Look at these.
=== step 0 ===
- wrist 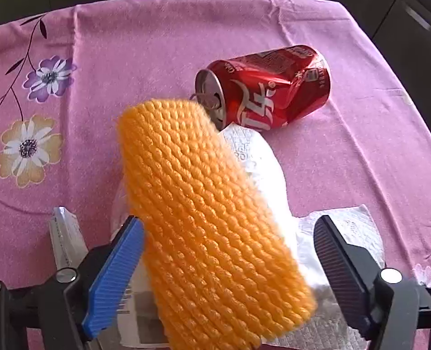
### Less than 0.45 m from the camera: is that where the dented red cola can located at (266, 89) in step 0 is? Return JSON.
{"result": true}

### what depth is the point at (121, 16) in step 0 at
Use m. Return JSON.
{"result_m": 0.271}

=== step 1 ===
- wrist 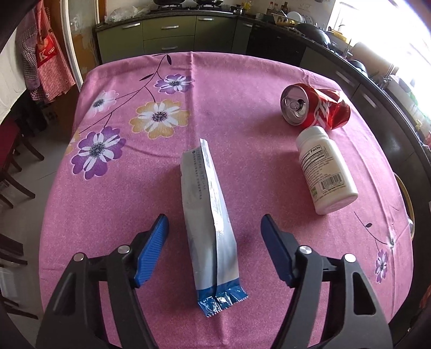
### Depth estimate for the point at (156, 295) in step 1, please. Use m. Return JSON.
{"result_m": 0.090}

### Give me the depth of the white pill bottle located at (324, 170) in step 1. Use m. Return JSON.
{"result_m": 0.119}

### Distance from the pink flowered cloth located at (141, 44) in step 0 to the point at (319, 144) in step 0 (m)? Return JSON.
{"result_m": 0.215}

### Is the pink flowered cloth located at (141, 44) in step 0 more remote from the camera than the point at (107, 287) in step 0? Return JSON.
{"result": true}

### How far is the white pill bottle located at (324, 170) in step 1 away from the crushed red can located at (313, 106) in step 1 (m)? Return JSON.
{"result_m": 0.085}

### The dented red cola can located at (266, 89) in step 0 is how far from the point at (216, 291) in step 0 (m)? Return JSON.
{"result_m": 0.144}

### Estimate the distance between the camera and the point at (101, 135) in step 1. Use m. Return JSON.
{"result_m": 0.157}

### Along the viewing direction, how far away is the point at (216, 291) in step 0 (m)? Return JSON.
{"result_m": 0.103}

